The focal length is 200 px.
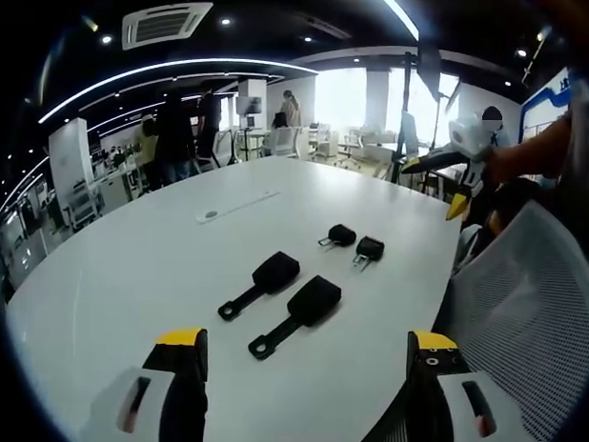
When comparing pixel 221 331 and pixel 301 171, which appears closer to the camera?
pixel 221 331

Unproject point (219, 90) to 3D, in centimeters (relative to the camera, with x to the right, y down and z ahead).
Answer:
(-239.8, -414.6, 511.6)

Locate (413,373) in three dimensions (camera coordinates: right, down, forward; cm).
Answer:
(5.1, 6.5, 5.7)

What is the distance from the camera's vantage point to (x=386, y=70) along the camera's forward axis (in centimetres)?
344.8

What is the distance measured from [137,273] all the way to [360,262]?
0.466 meters

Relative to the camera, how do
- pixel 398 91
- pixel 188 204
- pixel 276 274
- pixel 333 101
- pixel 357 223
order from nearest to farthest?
pixel 276 274
pixel 357 223
pixel 188 204
pixel 398 91
pixel 333 101

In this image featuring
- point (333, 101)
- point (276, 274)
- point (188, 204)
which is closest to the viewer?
point (276, 274)

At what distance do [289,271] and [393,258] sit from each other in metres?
0.218

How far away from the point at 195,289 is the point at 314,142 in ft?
15.065

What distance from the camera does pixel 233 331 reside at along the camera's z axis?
0.795 ft

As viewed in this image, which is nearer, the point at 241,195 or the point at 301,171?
the point at 241,195

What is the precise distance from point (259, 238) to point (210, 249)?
0.113 metres

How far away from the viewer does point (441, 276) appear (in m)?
0.316

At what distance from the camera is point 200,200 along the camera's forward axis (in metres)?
0.641

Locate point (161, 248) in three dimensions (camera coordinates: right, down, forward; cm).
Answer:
(-32.1, 5.9, 40.6)

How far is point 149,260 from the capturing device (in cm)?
36.3

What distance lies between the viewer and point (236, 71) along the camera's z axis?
4.307 m

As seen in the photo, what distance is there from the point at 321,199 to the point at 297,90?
5.722m

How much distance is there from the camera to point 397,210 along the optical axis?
57.0 cm

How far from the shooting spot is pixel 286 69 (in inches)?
175.90

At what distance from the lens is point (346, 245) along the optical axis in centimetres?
41.5

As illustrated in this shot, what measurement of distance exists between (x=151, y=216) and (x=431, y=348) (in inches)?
28.94

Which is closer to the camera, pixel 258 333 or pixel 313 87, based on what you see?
pixel 258 333
